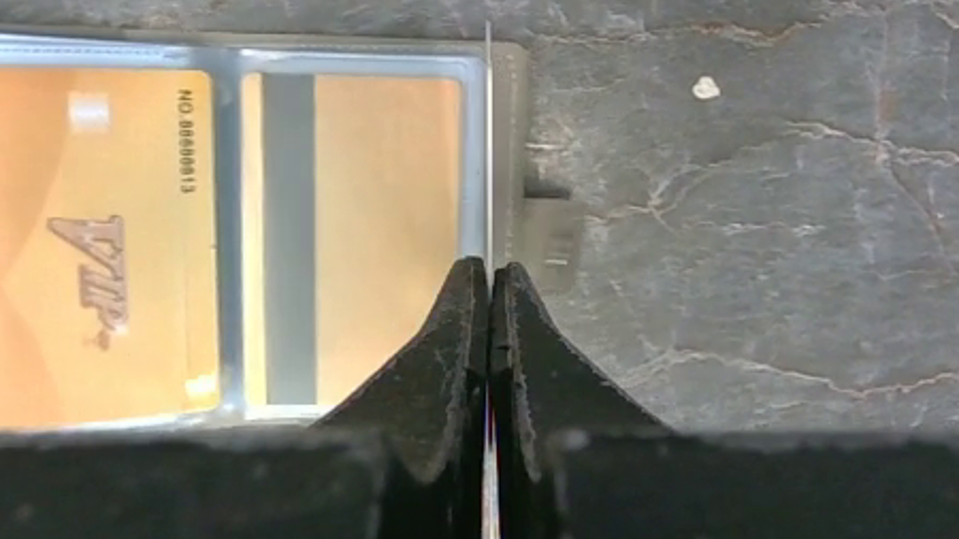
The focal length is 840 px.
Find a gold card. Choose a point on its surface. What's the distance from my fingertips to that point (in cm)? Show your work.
Where the fingertips would meet: at (489, 285), depth ≈ 14.9 cm
Gold card: at (86, 162), depth ≈ 19.5 cm
Forward = object depth − fingertip depth = 19.5 − 14.9 = 4.6 cm
Right of the fingertips ≈ -9.6 cm
Down from the fingertips ≈ -2.3 cm
Straight-line distance = √(forward² + right² + down²) = √(4.6² + (-9.6)² + (-2.3)²) = 10.9 cm
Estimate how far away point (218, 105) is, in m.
0.205
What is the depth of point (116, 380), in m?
0.202
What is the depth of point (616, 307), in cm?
23.6
